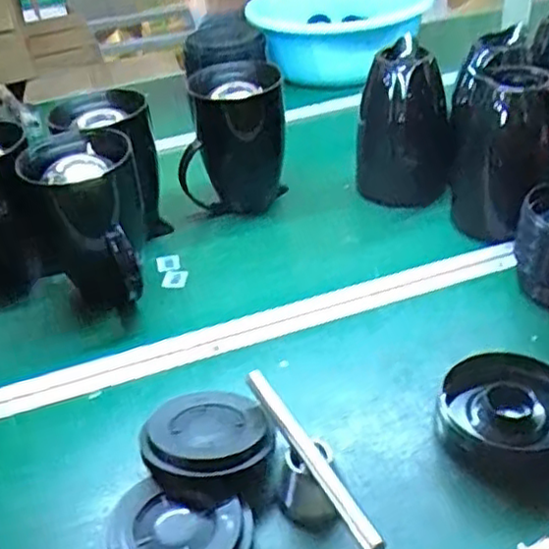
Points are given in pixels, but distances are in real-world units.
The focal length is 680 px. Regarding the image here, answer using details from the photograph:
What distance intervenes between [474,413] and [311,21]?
1.238m

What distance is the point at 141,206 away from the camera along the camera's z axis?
3.129ft

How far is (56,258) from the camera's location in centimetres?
91.1

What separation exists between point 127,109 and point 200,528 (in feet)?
1.888

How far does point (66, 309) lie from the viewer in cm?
85.6

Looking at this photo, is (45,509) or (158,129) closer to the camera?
(45,509)

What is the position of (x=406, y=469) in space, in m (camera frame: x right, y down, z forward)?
(0.120, 0.179, 0.624)

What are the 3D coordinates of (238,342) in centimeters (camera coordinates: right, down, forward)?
(-4.2, 7.8, 78.1)

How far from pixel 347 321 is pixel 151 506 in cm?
33.0

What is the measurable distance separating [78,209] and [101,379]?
21.8 cm

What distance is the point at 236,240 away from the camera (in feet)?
3.306

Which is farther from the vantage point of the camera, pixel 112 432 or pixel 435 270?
pixel 435 270

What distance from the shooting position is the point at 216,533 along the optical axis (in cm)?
54.3

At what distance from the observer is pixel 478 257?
2.870 feet

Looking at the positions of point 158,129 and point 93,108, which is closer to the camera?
point 93,108

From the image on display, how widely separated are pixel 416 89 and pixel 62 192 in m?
0.489

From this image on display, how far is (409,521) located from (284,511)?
0.348 feet

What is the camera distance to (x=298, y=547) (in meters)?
0.563

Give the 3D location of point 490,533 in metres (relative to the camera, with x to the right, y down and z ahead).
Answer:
(0.179, 0.215, 0.565)

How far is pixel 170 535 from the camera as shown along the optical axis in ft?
1.816

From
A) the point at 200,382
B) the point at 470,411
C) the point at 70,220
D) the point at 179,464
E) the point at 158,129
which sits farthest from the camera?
the point at 158,129

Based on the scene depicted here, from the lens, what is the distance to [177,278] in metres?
0.883

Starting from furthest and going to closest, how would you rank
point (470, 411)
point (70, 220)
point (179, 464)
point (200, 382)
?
point (70, 220)
point (200, 382)
point (470, 411)
point (179, 464)
